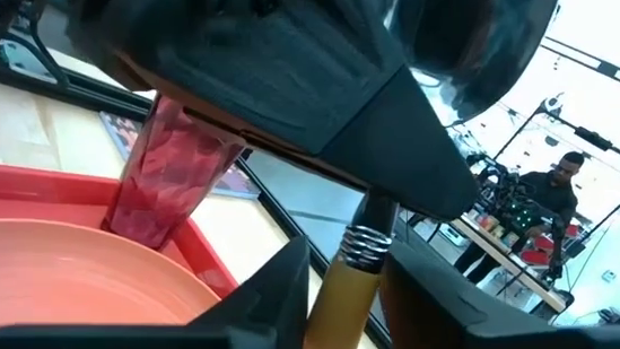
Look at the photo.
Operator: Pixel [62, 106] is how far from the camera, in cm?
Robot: 44.7 cm.
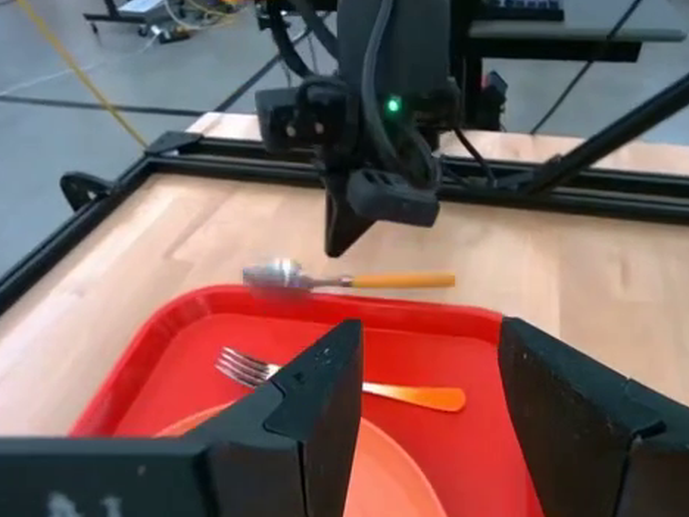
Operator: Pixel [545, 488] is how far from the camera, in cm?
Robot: 7.9 cm.
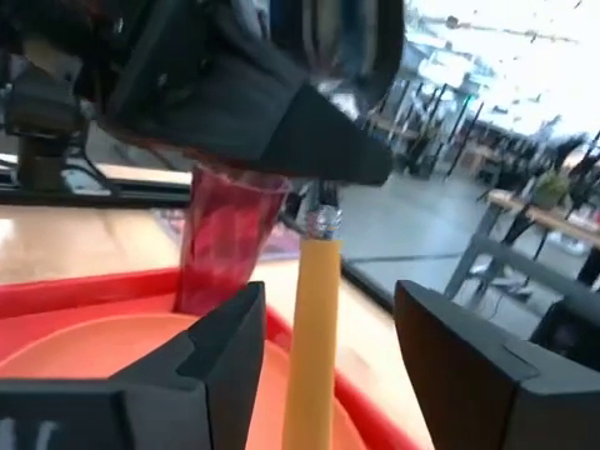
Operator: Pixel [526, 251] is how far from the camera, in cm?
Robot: 289.4 cm.
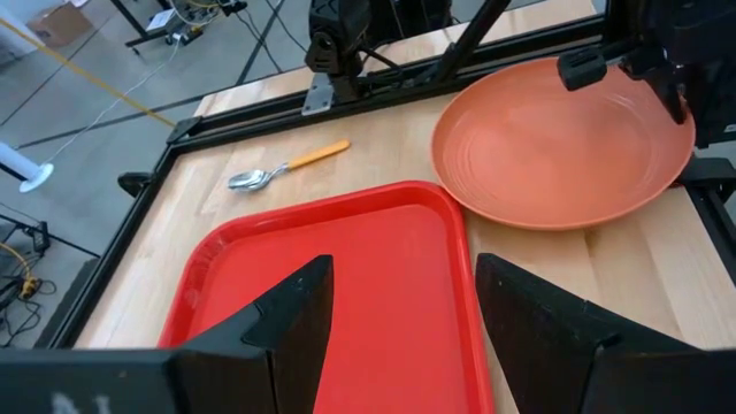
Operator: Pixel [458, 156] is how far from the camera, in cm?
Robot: 43.3 cm.
